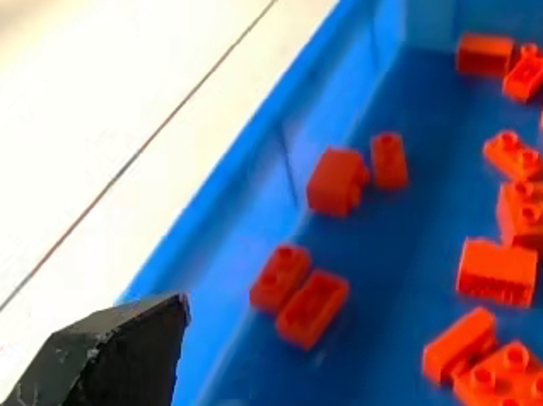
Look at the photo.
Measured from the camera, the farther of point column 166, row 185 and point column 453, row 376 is point column 166, row 185.
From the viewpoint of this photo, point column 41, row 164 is 14.1 inches away.
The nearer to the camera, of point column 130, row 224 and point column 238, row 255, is point column 238, row 255.
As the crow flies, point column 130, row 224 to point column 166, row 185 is 1.1 inches.
